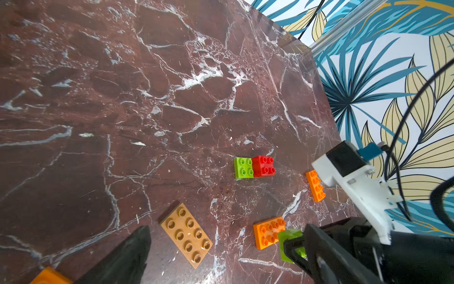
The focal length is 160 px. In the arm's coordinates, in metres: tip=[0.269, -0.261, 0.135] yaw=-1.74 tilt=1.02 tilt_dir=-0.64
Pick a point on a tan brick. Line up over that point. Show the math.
Tan brick: pixel (187, 235)
Going straight down, the gripper lands at: (167, 223)
Gap right in the picture ≈ 0.026 m
Gap up in the picture ≈ -0.013 m
Picture right, in the arm's axes = (cos(yaw), sin(yaw)) = (cos(-1.74), sin(-1.74)) = (-0.168, -0.986)
Picture up, in the arm's axes = (-sin(yaw), cos(yaw)) = (0.986, -0.168)
Move = gap right · picture right + gap up · picture up = 0.026 · (-0.168, -0.986) + (-0.013) · (0.986, -0.168) = (-0.017, -0.023) m
Target = tip + move = (0.269, -0.261) + (-0.017, -0.023) = (0.252, -0.284) m
Length of the move = √((-0.017)² + (-0.023)²) = 0.029 m
Lined up already (within 0.02 m)? 0.029 ≥ 0.02, so no
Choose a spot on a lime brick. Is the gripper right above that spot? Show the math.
Lime brick: pixel (283, 237)
Going straight down, the gripper lands at: (167, 223)
Gap right in the picture ≈ 0.151 m
Gap up in the picture ≈ -0.021 m
Picture right, in the arm's axes = (cos(yaw), sin(yaw)) = (cos(-1.74), sin(-1.74)) = (-0.168, -0.986)
Picture up, in the arm's axes = (-sin(yaw), cos(yaw)) = (0.986, -0.168)
Move = gap right · picture right + gap up · picture up = 0.151 · (-0.168, -0.986) + (-0.021) · (0.986, -0.168) = (-0.046, -0.145) m
Target = tip + move = (0.269, -0.261) + (-0.046, -0.145) = (0.223, -0.406) m
Length of the move = √((-0.046)² + (-0.145)²) = 0.152 m
Lined up (within 0.02 m)? 0.152 ≥ 0.02, so no
